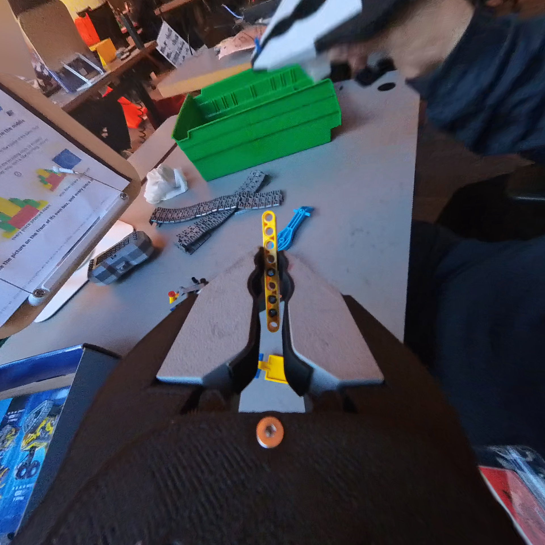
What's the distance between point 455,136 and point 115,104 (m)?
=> 2.579 m
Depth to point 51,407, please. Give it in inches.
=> 11.0 in
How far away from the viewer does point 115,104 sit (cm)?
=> 192.7 cm
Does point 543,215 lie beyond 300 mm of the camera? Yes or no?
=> yes
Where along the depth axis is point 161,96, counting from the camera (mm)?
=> 3045 mm
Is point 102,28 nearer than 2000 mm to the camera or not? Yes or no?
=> no
